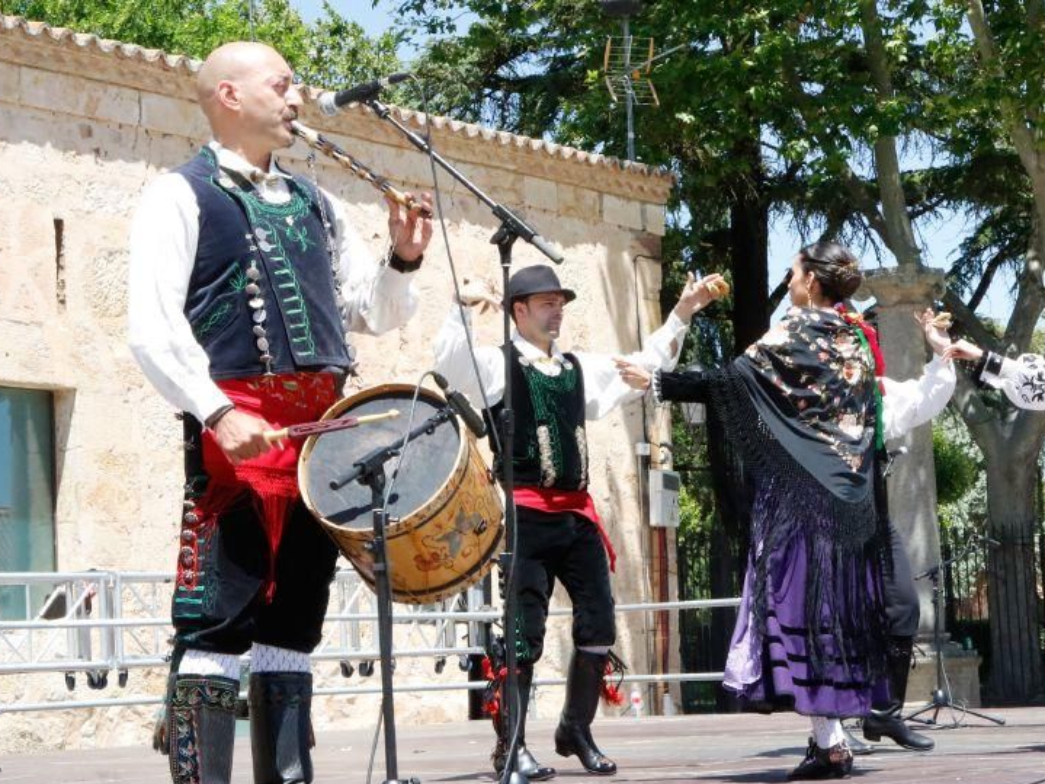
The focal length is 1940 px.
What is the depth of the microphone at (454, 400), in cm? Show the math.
Edges: (431, 371), (485, 435)
Physical span parallel to the image plane ≈ 19.4 cm
Span in the image = √((485 − 431)² + (435 − 371)²) = 84 px
Depth = focal length × physical span / span in the image = 1940 × 19.4 / 84 = 448.0 cm
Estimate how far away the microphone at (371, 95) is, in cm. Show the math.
Edges: (319, 103), (412, 77)
Physical span parallel to the image plane ≈ 23.4 cm
Span in the image = √((412 − 319)² + (103 − 77)²) = 97 px
Depth = focal length × physical span / span in the image = 1940 × 23.4 / 97 = 468.0 cm
